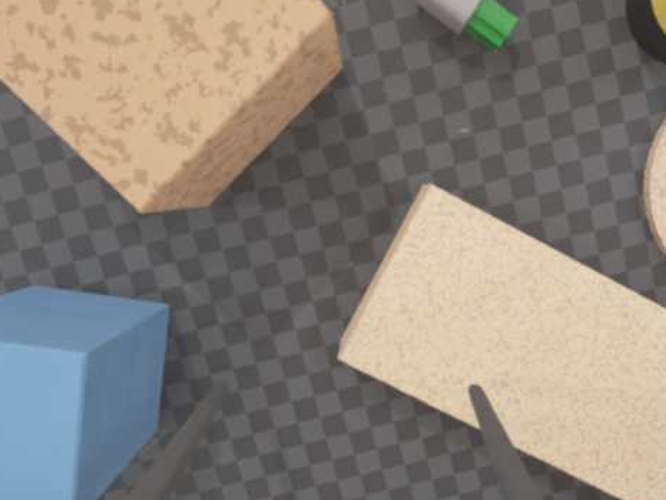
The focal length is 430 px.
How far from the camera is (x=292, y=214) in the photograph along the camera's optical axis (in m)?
0.18

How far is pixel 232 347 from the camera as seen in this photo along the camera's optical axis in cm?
18.6

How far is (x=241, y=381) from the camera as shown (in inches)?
7.41

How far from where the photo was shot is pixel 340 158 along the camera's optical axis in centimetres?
17.2

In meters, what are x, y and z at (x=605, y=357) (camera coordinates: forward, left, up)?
(0.152, -0.100, -0.039)

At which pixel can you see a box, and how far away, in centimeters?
(153,39), 11.8 centimeters

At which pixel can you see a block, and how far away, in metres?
(33, 401), 0.135 metres

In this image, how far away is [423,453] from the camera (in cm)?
18.7

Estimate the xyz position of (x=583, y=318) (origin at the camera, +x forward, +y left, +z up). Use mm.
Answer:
(151, -91, -25)

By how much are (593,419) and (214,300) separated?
0.506ft

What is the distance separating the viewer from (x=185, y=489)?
0.647ft

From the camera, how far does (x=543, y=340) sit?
0.15m

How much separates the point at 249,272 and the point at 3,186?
0.336 feet

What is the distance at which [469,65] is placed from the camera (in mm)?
163

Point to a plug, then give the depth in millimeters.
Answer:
[464,3], 147 millimeters
